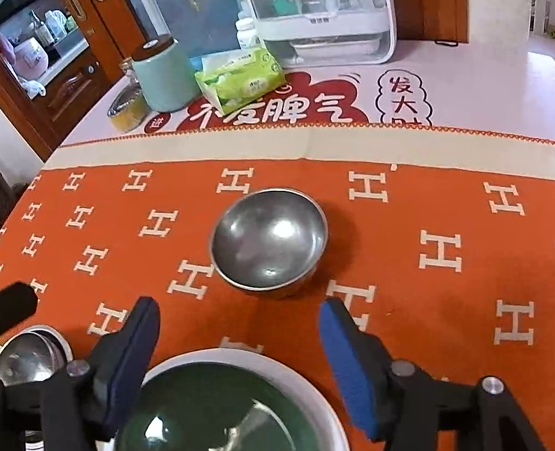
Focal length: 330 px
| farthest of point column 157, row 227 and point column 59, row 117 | Point column 59, row 117. |
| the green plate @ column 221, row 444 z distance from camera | 21.3 cm. |
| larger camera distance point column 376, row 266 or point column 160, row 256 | Point column 160, row 256. |
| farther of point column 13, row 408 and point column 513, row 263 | Point column 513, row 263. |
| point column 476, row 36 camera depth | 52.4 cm. |
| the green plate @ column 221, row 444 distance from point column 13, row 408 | 20.3 cm. |
